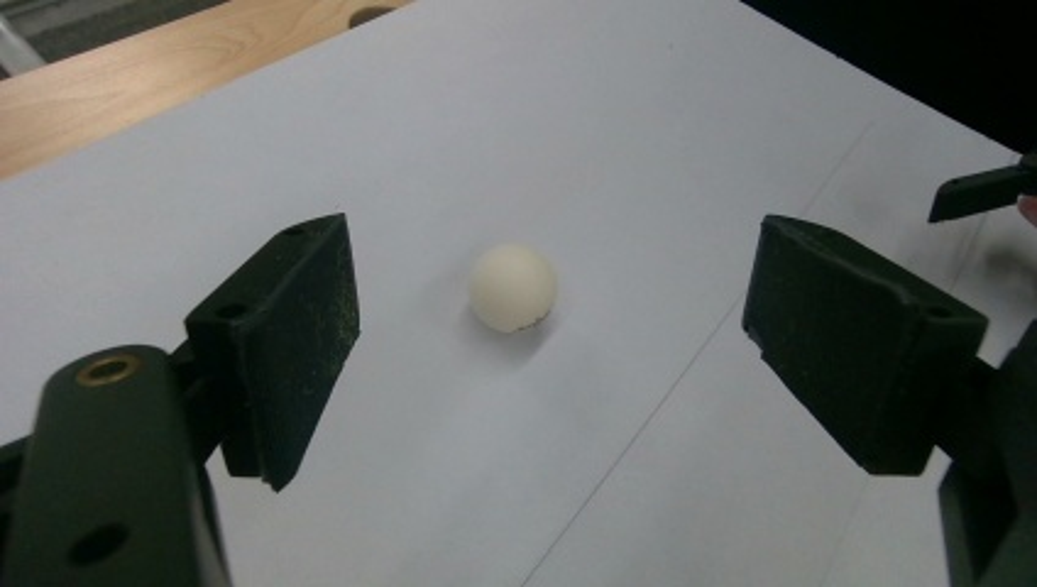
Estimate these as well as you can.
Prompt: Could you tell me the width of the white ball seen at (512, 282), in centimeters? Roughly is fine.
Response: 4 cm

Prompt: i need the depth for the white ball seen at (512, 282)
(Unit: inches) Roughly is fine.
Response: 9 in

